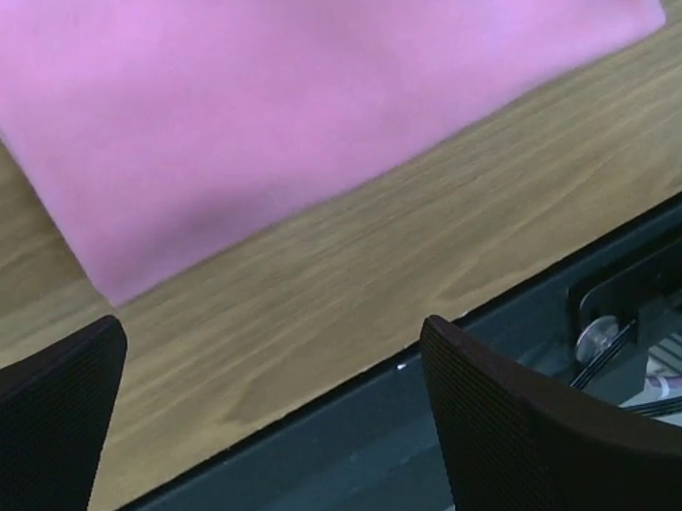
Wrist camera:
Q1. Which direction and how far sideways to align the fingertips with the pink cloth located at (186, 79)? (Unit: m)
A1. left 0.023

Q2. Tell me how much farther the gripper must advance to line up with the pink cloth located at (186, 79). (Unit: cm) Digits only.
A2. 5.7

